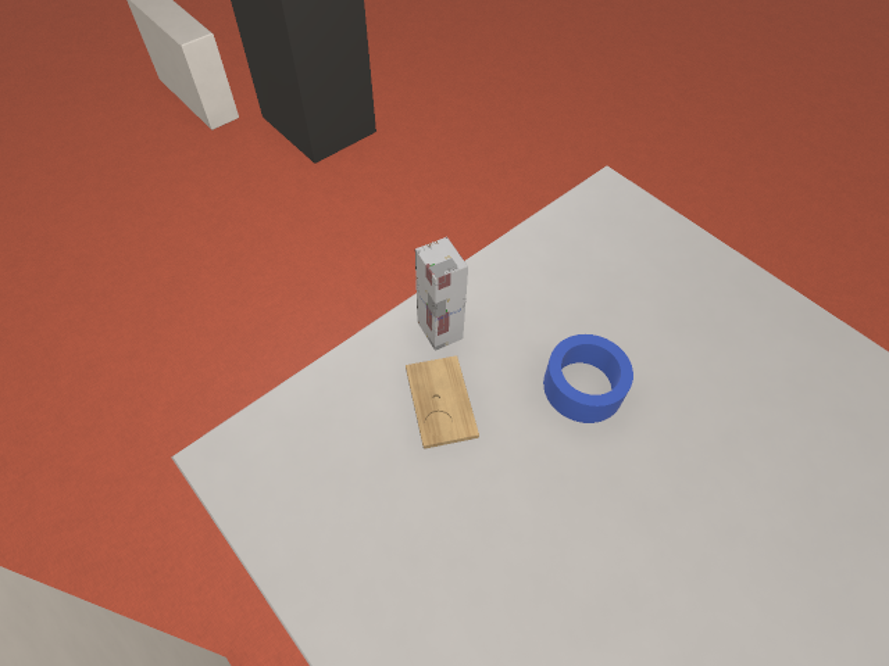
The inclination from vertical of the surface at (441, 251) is 90°.
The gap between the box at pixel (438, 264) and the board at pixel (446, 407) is 1.9 cm.
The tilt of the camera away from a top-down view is 34°.
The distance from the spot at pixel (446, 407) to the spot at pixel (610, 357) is 22.5 cm.
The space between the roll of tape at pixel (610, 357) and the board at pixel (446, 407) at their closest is 10.3 cm.
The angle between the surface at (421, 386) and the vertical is 90°.
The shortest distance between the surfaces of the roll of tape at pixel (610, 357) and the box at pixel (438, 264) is 12.4 cm.
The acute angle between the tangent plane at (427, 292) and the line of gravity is 0°.
